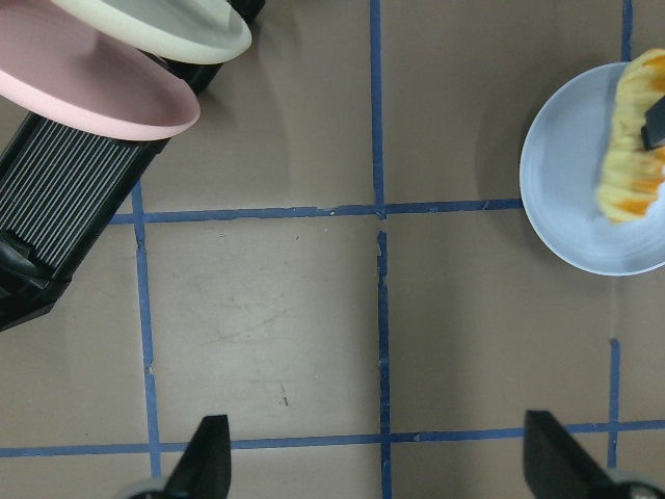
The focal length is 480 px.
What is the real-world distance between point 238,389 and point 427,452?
0.210 meters

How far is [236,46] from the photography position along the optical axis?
38.9cm

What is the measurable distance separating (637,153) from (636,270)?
0.117 metres

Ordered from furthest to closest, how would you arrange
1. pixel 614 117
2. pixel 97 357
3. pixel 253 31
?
1. pixel 97 357
2. pixel 253 31
3. pixel 614 117

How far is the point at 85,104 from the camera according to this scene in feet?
1.054

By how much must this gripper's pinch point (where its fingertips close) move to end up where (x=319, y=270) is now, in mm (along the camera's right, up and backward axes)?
(-28, 38, -327)

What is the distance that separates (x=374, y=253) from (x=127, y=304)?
255mm

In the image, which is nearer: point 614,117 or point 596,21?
point 614,117

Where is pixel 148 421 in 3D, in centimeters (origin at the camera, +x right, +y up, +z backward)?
(-19.5, -17.7, -50.1)

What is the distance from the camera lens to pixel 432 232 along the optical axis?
48.5cm

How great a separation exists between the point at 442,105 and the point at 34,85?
1.120 feet

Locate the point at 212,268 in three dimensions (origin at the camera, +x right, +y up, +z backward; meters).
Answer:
(-0.124, -0.017, -0.486)

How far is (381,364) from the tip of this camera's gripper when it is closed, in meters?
0.346

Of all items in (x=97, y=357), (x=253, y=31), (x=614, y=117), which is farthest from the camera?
(x=97, y=357)

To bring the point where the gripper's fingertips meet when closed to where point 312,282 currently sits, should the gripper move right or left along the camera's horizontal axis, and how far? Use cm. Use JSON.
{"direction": "left", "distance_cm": 3.6}

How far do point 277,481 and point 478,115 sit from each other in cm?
42.9

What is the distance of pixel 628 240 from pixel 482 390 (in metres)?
0.210

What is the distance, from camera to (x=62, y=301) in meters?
0.486

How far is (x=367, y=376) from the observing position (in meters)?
0.500

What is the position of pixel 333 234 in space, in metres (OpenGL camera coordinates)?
(-0.002, 0.017, -0.484)

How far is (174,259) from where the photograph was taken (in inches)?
19.05

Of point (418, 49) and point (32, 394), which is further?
point (32, 394)

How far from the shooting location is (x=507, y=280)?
49.1 centimetres

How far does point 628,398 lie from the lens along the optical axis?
507mm

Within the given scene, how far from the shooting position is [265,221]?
1.580 feet

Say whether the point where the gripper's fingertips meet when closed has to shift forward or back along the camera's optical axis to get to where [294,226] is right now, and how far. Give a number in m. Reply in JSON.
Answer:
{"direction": "forward", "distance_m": 0.322}

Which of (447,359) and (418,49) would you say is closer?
(418,49)
